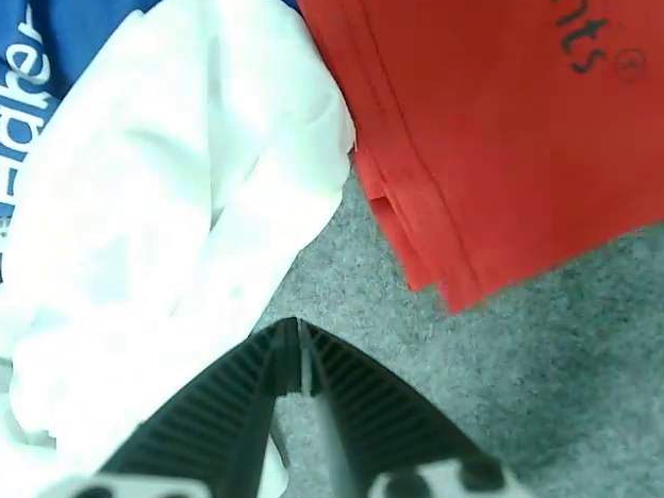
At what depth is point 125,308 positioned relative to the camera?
15.6cm

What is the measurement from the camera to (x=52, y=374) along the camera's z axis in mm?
182

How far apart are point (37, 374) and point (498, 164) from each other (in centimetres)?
19.4

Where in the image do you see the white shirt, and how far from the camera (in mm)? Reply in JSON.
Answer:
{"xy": [170, 205], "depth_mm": 146}

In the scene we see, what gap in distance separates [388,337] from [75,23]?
0.561 feet

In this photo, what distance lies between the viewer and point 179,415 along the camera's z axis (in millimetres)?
92

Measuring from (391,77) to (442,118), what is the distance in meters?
0.03

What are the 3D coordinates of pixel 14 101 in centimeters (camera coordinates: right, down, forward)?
(-9.9, -4.6, 15.0)

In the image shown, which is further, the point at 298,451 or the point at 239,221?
the point at 298,451

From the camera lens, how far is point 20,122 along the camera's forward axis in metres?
0.15

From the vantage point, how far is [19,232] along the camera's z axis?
15.8 centimetres

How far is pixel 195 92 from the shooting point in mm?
152

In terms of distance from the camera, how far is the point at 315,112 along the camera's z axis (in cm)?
16.0

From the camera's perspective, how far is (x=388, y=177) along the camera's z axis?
192 mm

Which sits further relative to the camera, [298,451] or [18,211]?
[298,451]

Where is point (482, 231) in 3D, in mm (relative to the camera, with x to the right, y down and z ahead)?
(62, -7, 200)

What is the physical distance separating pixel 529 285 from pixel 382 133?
0.09 metres
